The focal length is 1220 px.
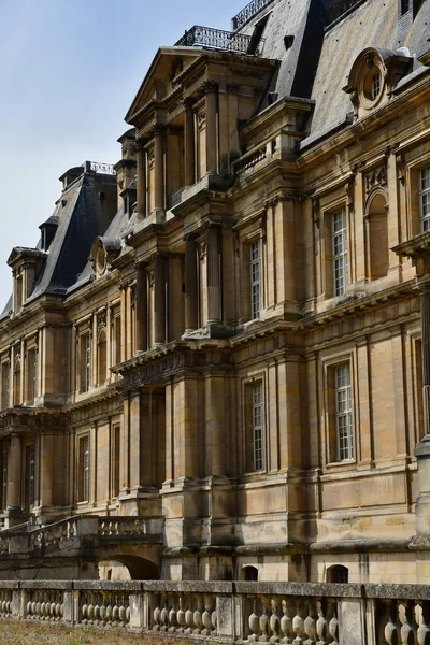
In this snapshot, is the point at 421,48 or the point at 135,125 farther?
the point at 135,125

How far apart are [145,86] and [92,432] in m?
14.7

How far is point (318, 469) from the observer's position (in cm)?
3134

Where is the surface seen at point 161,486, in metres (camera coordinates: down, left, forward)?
(5.13, 1.66, 38.19)

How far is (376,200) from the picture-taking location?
30109 mm

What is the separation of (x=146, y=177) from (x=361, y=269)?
12.5m

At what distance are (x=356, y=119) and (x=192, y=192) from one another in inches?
288

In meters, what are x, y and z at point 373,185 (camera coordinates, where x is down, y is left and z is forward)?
(-3.37, -3.89, 30.00)

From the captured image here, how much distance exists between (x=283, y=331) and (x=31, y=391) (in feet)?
78.2

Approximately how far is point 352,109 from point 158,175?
31.6 ft

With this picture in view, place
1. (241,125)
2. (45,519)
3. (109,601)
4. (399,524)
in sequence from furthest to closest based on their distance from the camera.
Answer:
1. (45,519)
2. (241,125)
3. (399,524)
4. (109,601)

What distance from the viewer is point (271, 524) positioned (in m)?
32.2

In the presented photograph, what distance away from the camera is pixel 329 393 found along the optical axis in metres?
31.5

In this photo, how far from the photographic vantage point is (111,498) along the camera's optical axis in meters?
45.5

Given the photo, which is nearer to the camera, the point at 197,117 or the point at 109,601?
the point at 109,601

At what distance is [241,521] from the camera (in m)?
33.9

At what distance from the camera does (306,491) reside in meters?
31.8

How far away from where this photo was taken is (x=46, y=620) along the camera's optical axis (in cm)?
2127

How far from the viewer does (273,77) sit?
37.1 meters

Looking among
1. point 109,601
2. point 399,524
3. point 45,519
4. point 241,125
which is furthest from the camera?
point 45,519

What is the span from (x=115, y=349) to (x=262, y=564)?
53.6 ft

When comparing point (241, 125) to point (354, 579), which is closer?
point (354, 579)

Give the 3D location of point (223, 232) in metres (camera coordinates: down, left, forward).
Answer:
(-2.62, -0.24, 35.69)
